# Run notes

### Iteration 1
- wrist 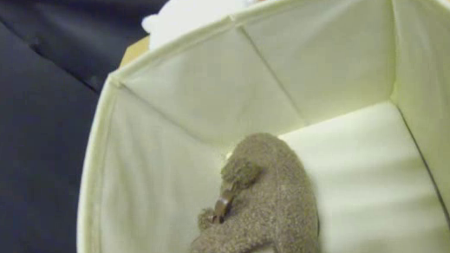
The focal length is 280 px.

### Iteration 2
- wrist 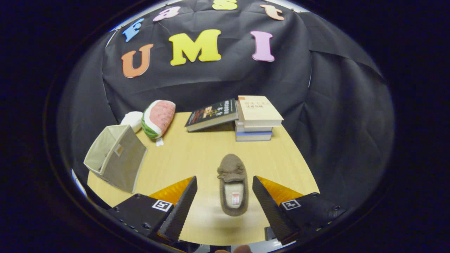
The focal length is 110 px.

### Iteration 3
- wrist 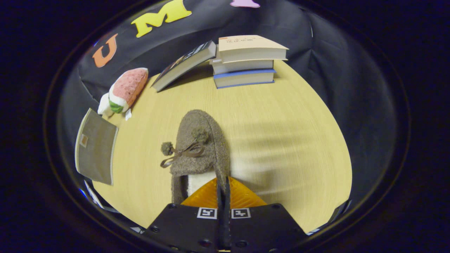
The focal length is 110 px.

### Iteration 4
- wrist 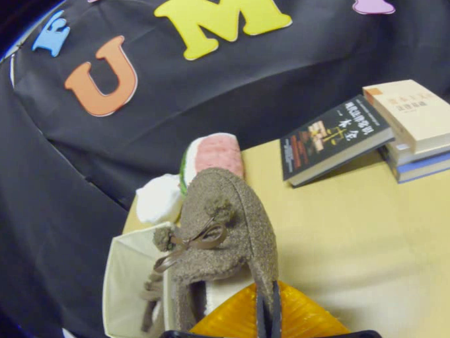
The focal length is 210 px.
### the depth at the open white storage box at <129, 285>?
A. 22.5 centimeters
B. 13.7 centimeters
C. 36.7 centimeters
C.

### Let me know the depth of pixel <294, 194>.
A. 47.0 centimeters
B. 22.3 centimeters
A.

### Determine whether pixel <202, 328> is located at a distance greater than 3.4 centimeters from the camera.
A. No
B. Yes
B.

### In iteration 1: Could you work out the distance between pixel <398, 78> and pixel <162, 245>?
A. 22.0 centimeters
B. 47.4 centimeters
A.

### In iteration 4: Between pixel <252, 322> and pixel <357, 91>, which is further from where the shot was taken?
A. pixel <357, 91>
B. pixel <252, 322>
A.

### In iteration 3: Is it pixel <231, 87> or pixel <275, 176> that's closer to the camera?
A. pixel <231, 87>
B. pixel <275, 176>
B.

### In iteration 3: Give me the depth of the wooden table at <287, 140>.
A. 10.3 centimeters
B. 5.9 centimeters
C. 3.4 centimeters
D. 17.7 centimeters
D.

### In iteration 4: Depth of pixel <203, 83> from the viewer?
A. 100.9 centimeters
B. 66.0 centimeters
B.

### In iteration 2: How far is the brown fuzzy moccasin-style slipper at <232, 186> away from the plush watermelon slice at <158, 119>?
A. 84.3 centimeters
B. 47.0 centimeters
B.

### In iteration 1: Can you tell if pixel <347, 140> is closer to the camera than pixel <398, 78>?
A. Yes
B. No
B.

